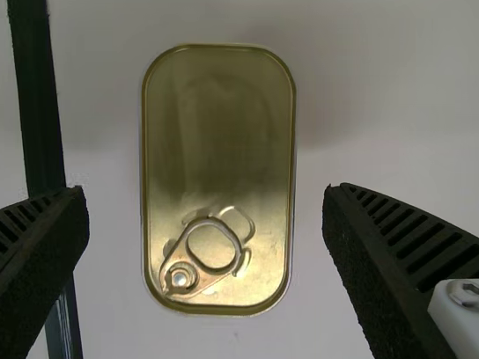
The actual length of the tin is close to 9.9 centimeters.
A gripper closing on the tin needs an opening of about 5.6 centimeters.
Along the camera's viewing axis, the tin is 12.3 centimeters out.
